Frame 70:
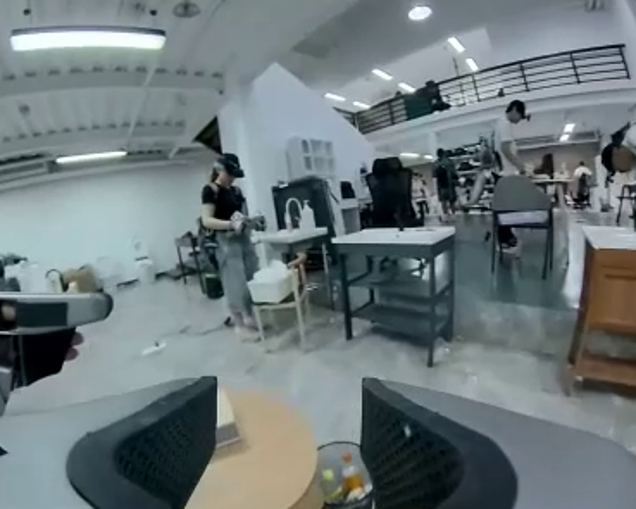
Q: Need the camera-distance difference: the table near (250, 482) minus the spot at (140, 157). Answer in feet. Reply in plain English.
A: I'd say -13.3 feet.
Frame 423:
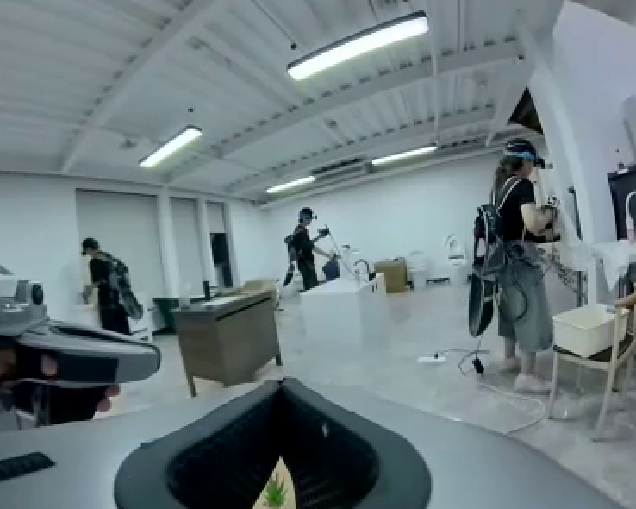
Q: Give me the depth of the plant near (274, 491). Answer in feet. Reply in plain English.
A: Roughly 1.5 feet from the viewpoint.
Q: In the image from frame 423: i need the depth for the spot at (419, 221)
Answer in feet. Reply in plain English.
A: Somewhere near 17.4 feet.
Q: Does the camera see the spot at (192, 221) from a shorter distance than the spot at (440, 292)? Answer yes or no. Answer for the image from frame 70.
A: no
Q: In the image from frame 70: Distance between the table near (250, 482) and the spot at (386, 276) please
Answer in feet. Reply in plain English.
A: Just about 5.5 feet.
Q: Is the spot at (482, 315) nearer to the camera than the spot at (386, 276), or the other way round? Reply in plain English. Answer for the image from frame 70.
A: Looks like the spot at (482, 315).
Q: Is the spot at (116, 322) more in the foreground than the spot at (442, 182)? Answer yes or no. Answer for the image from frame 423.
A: yes
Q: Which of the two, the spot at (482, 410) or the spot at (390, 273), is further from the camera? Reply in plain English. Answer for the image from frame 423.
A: I'd go with the spot at (390, 273).
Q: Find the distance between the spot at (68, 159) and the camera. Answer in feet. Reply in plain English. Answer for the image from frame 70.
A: The camera is 9.8 feet from the spot at (68, 159).
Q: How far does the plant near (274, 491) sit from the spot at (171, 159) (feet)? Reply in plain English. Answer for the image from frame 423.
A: Approximately 14.5 feet.
